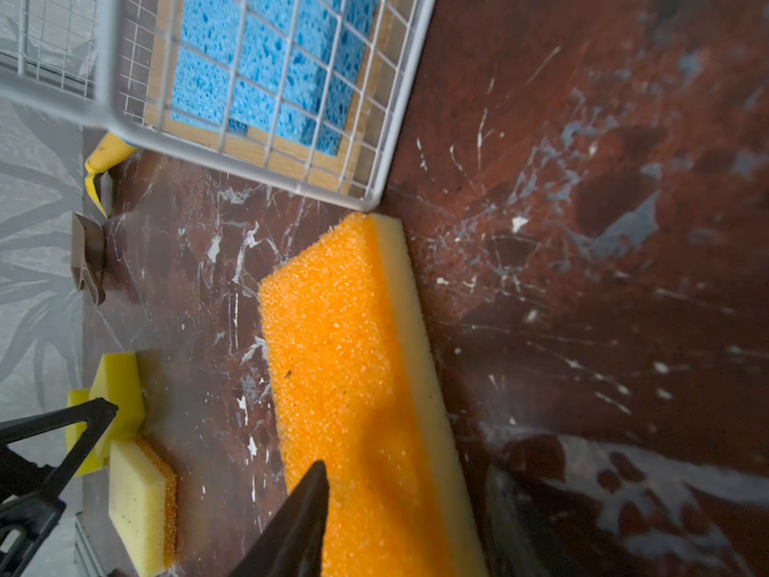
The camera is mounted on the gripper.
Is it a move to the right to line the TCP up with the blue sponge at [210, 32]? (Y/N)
N
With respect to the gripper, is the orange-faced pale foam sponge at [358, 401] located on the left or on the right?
The orange-faced pale foam sponge at [358, 401]? left.
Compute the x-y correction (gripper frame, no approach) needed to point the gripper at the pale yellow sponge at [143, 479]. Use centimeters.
You'd move 20.1cm left and 15.2cm down.
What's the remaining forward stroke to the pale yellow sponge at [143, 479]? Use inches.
About 4.2in.
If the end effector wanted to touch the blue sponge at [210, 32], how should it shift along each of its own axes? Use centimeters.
Move 9.4cm left, 12.3cm up and 14.1cm forward.
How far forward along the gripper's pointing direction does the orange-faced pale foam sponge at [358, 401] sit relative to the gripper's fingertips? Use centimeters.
The orange-faced pale foam sponge at [358, 401]: 1.6cm.
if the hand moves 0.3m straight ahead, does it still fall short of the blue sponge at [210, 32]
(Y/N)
N
